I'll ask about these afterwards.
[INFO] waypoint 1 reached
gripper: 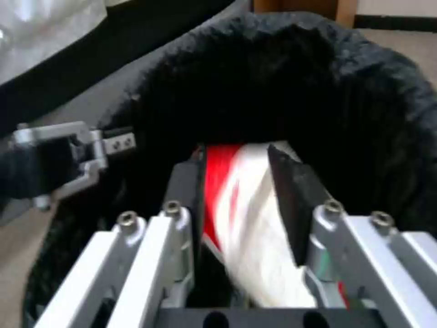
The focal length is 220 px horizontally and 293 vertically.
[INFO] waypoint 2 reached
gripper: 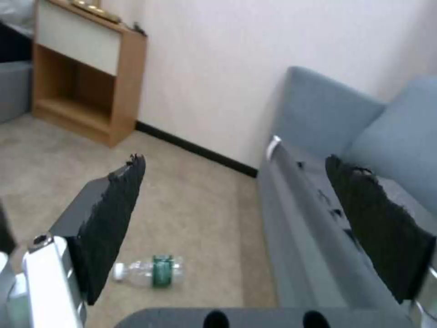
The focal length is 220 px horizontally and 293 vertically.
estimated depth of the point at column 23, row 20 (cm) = 99.4
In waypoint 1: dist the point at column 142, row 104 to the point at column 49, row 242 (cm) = 11.4
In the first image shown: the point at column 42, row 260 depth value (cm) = 15.0
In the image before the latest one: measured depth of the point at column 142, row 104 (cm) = 21.6
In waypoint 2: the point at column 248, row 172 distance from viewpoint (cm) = 146.0
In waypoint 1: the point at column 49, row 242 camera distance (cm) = 15.8
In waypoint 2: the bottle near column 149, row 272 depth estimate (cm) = 59.9
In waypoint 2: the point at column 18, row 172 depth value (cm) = 76.4
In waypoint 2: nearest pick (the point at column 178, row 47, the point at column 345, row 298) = point at column 345, row 298
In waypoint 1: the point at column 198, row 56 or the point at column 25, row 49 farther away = point at column 25, row 49
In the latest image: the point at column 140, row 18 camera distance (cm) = 122.6
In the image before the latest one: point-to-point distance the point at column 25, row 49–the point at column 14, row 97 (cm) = 8.9
